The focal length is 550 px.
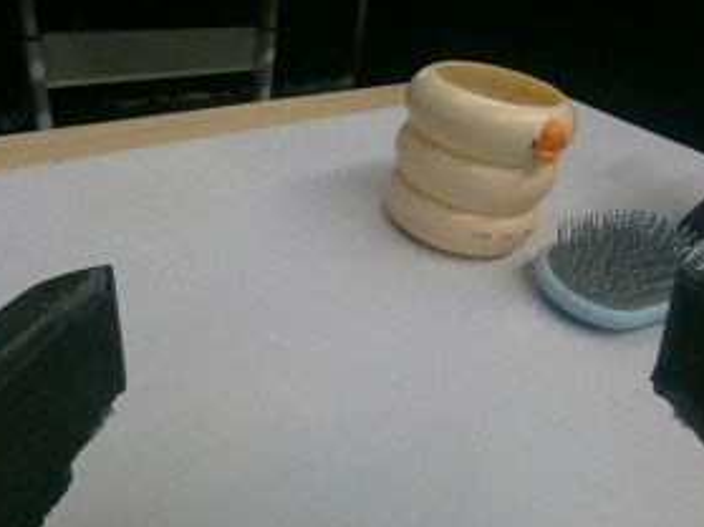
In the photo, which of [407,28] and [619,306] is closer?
[619,306]

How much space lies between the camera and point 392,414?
0.782 feet

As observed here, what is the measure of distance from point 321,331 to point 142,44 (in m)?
1.611

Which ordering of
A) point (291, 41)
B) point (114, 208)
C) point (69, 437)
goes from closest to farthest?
point (69, 437) → point (114, 208) → point (291, 41)

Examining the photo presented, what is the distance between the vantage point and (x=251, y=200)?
36.2 cm

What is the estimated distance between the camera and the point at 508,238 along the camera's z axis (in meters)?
0.337

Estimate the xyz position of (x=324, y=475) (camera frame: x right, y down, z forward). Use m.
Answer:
(-0.011, 0.080, 0.209)

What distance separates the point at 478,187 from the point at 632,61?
1.062 m

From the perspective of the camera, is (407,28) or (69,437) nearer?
(69,437)

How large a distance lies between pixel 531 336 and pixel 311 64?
236.5 cm

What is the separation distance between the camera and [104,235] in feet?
0.994

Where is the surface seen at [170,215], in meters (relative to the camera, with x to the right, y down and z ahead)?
(-0.111, -0.029, 0.330)

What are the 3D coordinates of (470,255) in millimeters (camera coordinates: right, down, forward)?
(76, -5, 353)

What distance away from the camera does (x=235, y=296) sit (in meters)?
0.281

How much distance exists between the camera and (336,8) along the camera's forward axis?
2.354 metres

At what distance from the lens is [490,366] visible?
0.896ft

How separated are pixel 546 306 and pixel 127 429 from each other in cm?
23.4

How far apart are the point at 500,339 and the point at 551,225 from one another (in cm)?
15.1

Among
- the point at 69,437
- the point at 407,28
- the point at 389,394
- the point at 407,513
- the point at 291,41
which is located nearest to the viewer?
the point at 69,437

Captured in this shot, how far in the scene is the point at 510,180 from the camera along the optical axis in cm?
31.2

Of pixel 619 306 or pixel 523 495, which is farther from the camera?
pixel 619 306

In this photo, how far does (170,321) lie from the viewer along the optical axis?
0.259 meters

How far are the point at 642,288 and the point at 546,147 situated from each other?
0.097 meters
